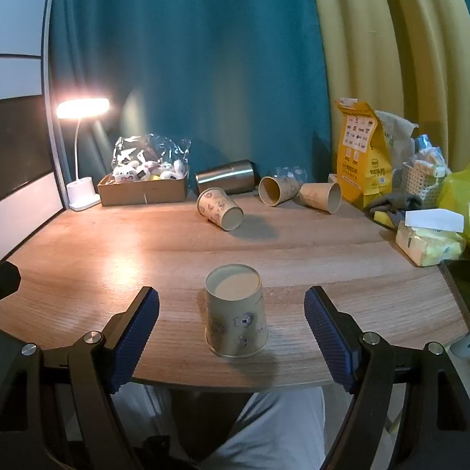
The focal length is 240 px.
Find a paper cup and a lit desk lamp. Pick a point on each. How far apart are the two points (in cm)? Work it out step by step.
Paper cup: at (236, 312), depth: about 20.4 cm
Lit desk lamp: at (82, 108), depth: about 49.6 cm
Difference in the image plane: about 55.7 cm
Depth difference = 49.6 - 20.4 = 29.2 cm
Distance = sqrt(difference in the image plane^2 + depth difference^2) = sqrt(55.7^2 + 29.2^2) = 62.9 cm
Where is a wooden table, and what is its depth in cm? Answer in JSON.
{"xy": [157, 250], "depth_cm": 42.0}
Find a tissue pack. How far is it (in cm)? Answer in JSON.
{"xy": [430, 237], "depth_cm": 30.1}
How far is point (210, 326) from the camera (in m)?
0.225
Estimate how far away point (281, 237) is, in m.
0.441
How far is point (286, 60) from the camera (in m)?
0.551
